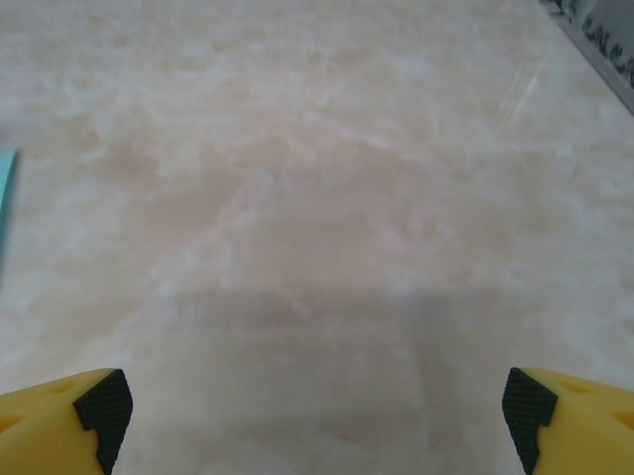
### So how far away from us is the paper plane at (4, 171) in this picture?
22.6 centimeters.

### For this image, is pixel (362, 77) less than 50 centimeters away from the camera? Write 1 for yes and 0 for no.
1

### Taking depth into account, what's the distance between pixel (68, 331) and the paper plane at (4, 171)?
11.9 centimeters.

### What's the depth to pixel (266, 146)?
24.5 centimeters.

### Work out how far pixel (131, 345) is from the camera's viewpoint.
17.2 centimeters.

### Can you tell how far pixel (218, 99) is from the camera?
27.2 centimeters.

